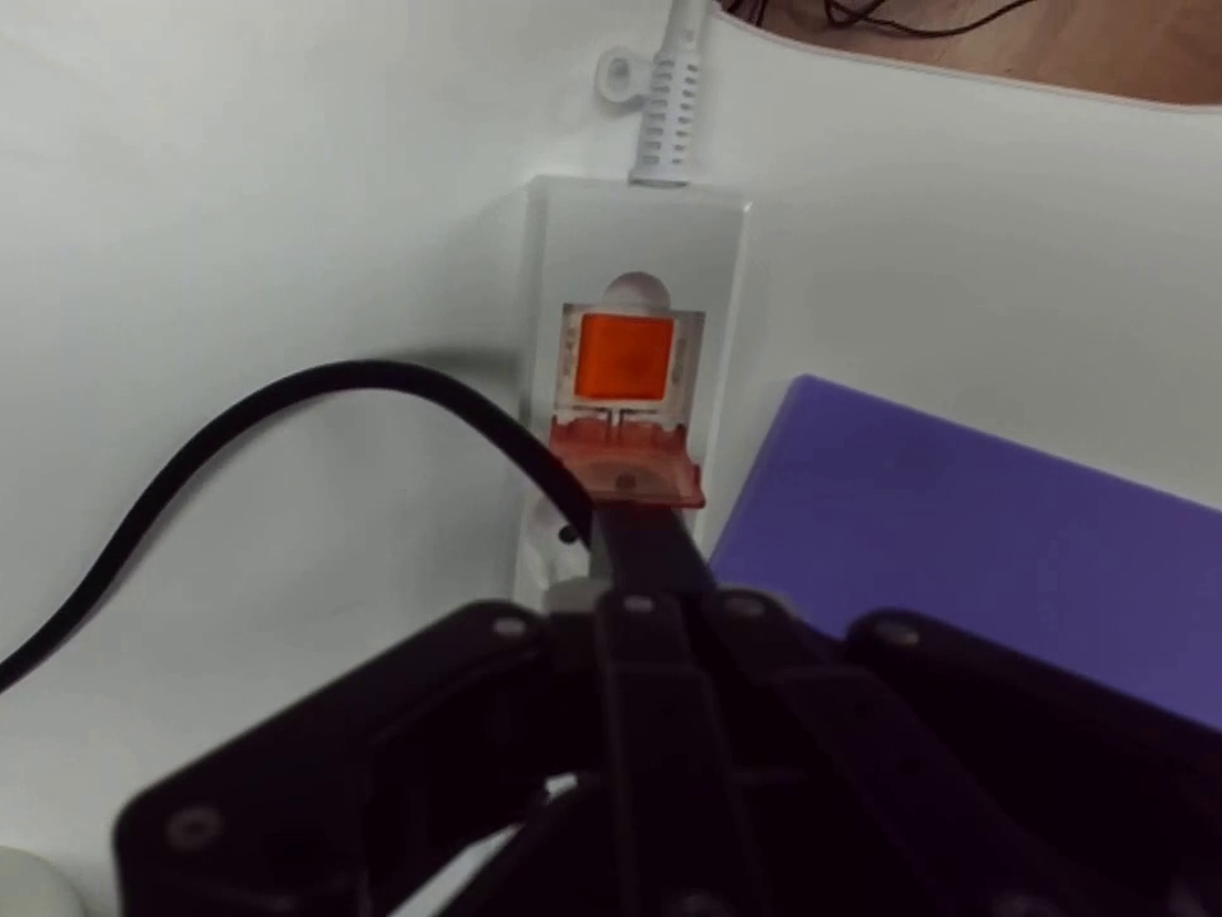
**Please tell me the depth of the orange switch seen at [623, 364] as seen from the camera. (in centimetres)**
Looks like 21.9 cm.

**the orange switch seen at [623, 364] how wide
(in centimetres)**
Looks like 2.1 cm.

